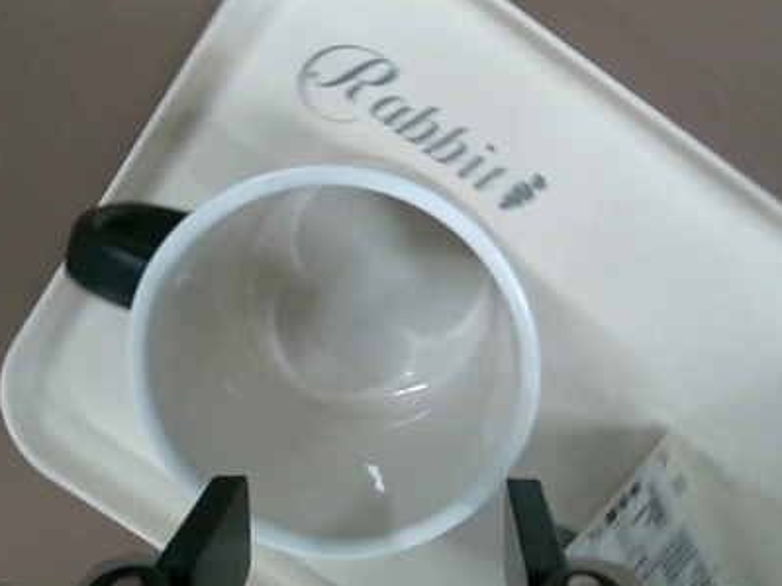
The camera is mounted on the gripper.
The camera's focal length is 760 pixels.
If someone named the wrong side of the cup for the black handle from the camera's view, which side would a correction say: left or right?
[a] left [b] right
a
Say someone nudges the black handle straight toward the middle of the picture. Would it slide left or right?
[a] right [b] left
a
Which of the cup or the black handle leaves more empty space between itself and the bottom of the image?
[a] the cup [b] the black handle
b
